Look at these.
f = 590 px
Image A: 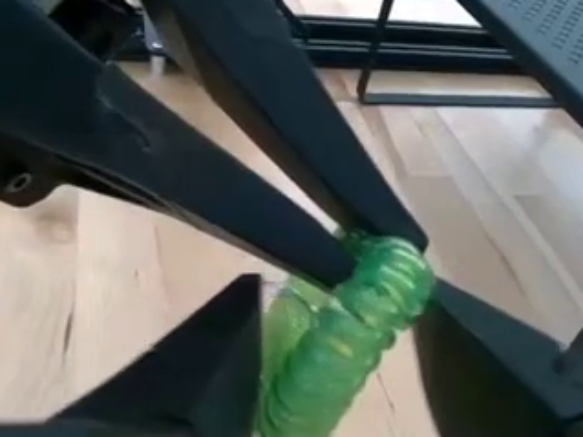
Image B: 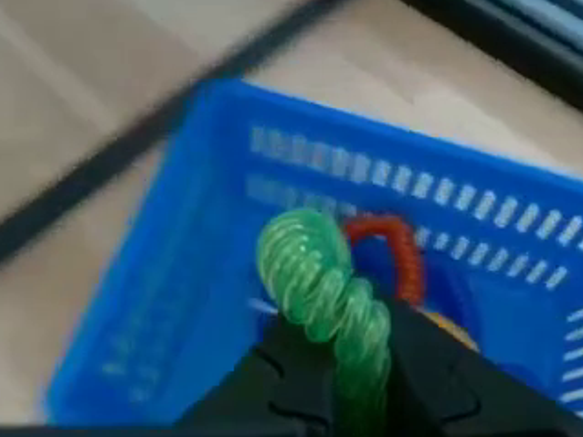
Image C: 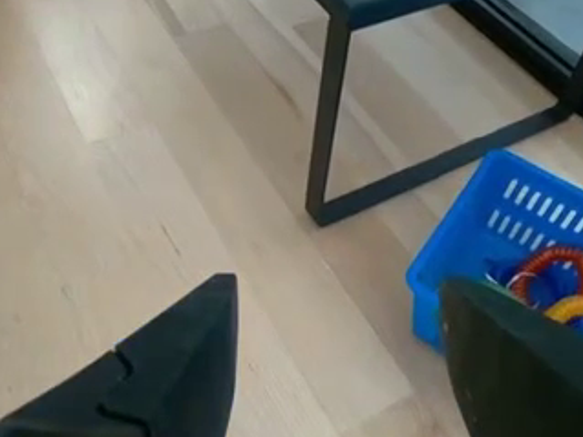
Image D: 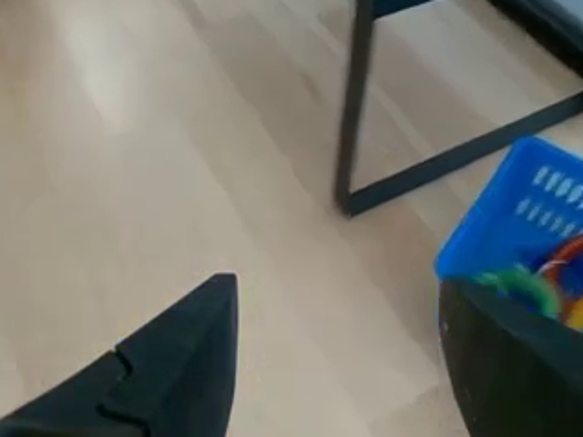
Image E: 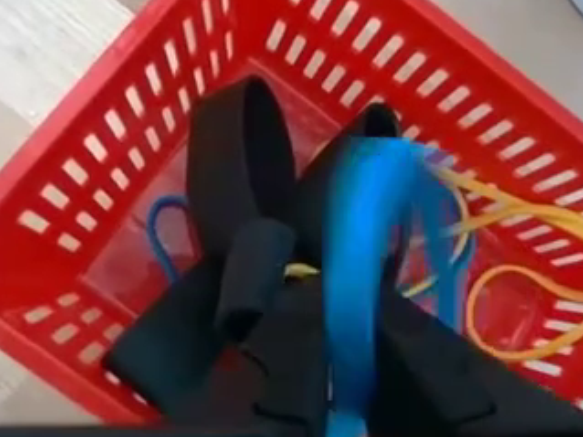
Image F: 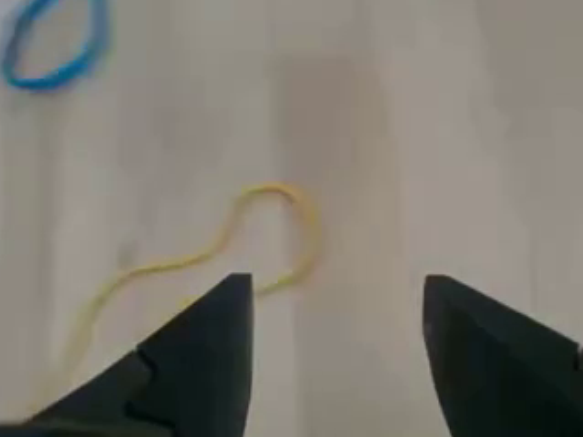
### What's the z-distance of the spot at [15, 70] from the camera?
10.7 inches from the camera.

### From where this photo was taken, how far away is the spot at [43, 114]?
Roughly 10.4 inches.

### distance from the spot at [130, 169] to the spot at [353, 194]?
Around 3.7 inches, point to point.

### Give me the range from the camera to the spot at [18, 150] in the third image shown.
That's 15.0 inches.

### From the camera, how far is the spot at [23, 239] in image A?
Looks like 14.2 inches.

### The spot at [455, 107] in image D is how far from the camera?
The depth is 16.7 inches.

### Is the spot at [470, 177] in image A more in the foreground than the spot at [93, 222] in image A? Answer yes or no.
No.

